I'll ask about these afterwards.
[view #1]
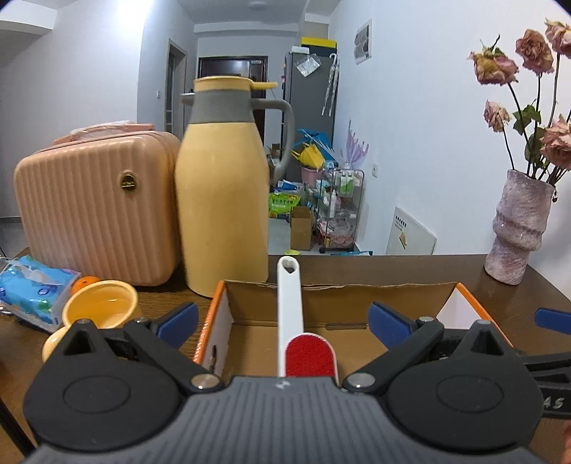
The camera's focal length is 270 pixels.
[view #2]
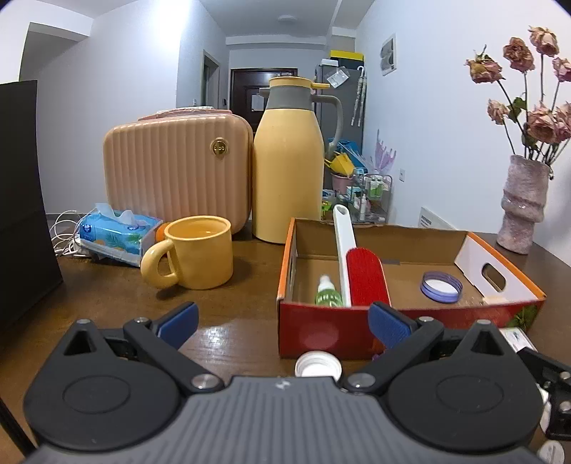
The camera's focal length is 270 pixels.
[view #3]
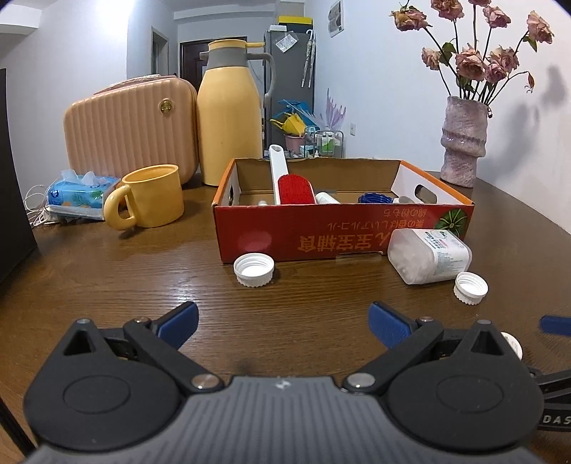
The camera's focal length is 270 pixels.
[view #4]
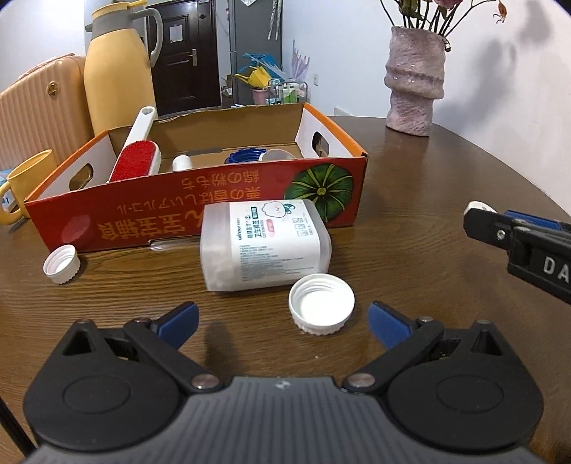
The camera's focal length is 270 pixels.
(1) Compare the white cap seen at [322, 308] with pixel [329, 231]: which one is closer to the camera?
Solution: white cap seen at [322, 308]
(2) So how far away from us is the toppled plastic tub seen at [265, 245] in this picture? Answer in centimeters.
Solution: 16
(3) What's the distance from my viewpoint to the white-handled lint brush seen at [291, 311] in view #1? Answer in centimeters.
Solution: 27
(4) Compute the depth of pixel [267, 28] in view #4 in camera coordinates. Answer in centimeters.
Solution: 222
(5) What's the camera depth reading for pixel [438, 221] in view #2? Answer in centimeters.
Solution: 128
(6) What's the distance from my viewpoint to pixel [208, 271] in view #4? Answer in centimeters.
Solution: 16
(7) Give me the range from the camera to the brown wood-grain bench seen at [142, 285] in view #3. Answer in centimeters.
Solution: 26
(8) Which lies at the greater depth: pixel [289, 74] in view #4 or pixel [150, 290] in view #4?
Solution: pixel [289, 74] in view #4
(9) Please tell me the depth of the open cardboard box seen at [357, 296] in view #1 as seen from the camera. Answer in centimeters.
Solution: 33
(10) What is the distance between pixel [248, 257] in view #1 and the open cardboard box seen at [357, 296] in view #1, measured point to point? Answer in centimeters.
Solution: 16
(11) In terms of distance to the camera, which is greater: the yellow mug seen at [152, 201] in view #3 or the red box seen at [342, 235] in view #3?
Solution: yellow mug
